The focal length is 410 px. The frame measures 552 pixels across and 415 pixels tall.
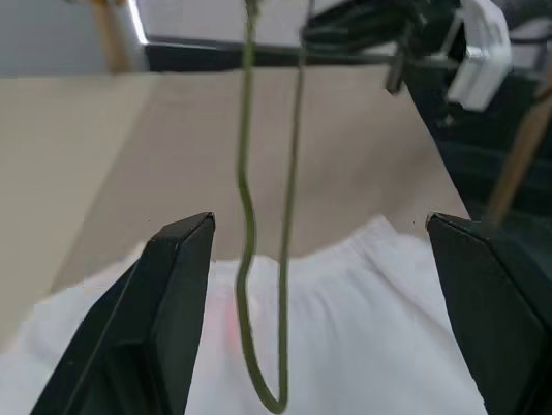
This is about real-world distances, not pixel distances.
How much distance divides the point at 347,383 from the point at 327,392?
16mm

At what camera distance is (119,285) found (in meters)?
0.071

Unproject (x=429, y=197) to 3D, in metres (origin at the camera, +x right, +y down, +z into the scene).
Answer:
(0.162, -0.011, 0.429)

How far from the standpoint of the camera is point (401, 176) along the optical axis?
17.95 inches

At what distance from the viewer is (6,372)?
30.2 centimetres

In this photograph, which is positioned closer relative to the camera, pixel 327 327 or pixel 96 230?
pixel 327 327

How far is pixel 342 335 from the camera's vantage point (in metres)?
0.309

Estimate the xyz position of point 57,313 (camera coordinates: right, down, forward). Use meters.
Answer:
(-0.181, 0.088, 0.338)

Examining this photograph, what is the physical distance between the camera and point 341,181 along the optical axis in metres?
0.454

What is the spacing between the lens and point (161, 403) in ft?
0.223

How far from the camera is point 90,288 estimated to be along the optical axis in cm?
35.8

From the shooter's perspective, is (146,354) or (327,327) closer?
(146,354)

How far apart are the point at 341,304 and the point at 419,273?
6.8cm

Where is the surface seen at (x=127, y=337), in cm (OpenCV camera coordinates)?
(-2.2, 2.0, 6.1)

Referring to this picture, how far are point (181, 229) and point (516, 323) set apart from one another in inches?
2.56

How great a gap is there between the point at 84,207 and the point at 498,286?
44.7cm

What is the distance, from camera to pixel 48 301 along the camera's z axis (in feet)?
1.141

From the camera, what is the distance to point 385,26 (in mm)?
275

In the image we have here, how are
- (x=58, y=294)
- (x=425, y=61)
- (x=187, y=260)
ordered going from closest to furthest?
1. (x=187, y=260)
2. (x=425, y=61)
3. (x=58, y=294)

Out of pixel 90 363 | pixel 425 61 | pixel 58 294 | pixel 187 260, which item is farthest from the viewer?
pixel 58 294

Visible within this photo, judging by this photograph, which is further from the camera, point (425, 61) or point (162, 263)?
point (425, 61)

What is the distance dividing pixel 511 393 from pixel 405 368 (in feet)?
0.783
